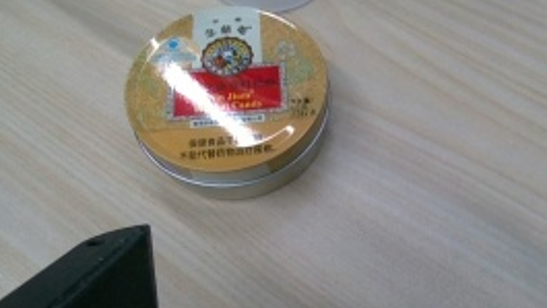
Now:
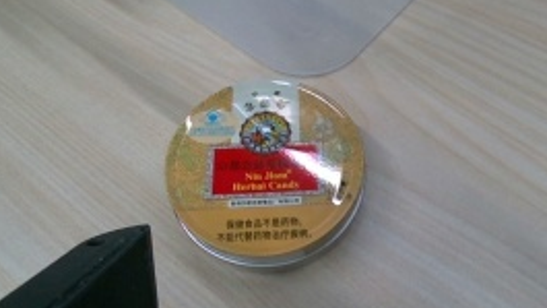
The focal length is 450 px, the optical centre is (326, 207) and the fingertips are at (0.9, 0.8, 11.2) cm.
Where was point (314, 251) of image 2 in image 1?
[281, 168]
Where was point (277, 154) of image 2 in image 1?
[239, 75]
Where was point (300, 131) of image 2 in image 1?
[262, 53]
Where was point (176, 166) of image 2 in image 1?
[136, 91]
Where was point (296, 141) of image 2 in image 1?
[258, 63]
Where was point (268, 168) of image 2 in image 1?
[231, 89]
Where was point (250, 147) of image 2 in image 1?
[212, 71]
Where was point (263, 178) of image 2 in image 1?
[225, 99]
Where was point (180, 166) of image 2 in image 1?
[141, 91]
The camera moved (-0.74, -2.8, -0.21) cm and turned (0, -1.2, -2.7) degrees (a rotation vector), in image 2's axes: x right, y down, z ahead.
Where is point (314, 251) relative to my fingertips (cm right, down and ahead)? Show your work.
Match in image 1: (281, 168)
Lens distortion: small
With the camera's turn undone = (281, 168) rotated by (0, 1.2, 2.7) degrees = (292, 166)
Shift in y = 166 - 251 = -85 px
Pixels from centre = 166 - 207 = -41 px
Depth = (focal length * move down - pixels from centre * move ahead) / shift = (450 * (-2.8) - (-41) * (-0.21)) / (-85) = (-1260 - 8.61) / (-85) = -1268.61 / (-85) = 14.9 cm
Right of the camera = (x - centre x) * depth / focal length = (314 - 326) * 14.9 / 450 = -0.4 cm
Down from the camera = (y - centre y) * depth / focal length = (251 - 207) * 14.9 / 450 = 1.5 cm
Offset = (right, down, depth) - fingertips = (-0.4, 1.5, 14.9) - (0.9, 0.8, 11.2) = (-1.3, 0.7, 3.7) cm
Is that point where the fingertips would close? no
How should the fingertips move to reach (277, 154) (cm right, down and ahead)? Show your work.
Match in image 1: (239, 75)
Lens distortion: small
With the camera's turn undone = (239, 75) rotated by (0, 1.2, 2.7) degrees = (255, 72)
Shift in y = 72 - 154 = -82 px
Pixels from centre = 72 - 207 = -135 px
Depth = (focal length * move down - pixels from centre * move ahead) / shift = (450 * (-2.8) - (-135) * (-0.21)) / (-82) = (-1260 - 28.35) / (-82) = -1288.35 / (-82) = 15.7 cm
Right of the camera = (x - centre x) * depth / focal length = (277 - 326) * 15.7 / 450 = -1.7 cm
Down from the camera = (y - centre y) * depth / focal length = (154 - 207) * 15.7 / 450 = -1.8 cm
Offset = (right, down, depth) - fingertips = (-1.7, -1.8, 15.7) - (0.9, 0.8, 11.2) = (-2.6, -2.6, 4.5) cm
Is that point where the fingertips would close? no
